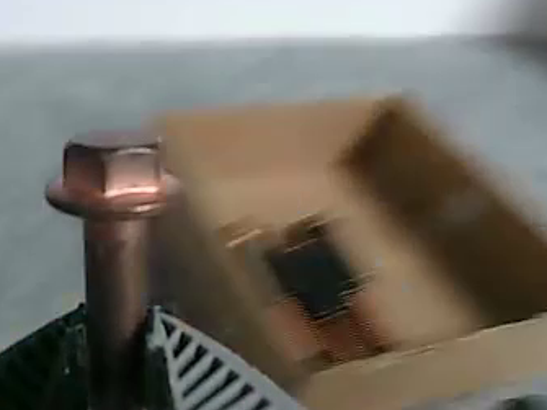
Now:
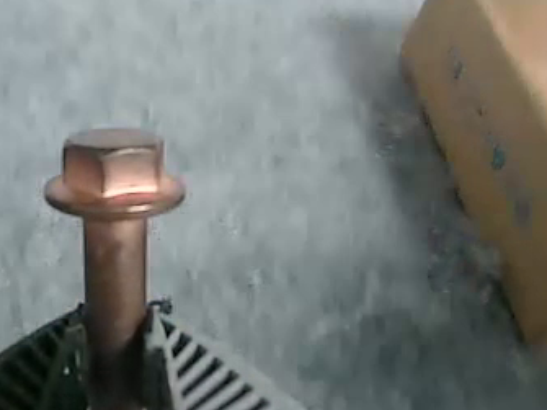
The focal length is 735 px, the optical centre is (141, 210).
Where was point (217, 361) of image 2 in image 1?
on the gripper
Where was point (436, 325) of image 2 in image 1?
out of view
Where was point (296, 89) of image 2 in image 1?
[42, 242]
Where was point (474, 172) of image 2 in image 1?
[195, 294]
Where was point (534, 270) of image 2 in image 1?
hidden
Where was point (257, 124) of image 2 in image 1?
[8, 285]
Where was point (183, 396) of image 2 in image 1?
on the gripper
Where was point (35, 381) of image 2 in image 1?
on the gripper
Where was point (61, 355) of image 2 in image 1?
on the gripper
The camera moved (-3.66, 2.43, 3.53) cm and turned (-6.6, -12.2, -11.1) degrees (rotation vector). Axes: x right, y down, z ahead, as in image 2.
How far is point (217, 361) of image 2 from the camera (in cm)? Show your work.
Same point in image 1: it moves with the camera, so can't triangulate
Depth ≈ 11.2 cm
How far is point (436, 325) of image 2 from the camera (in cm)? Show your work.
Same point in image 1: out of view, so can't triangulate
Depth ≈ 23.8 cm
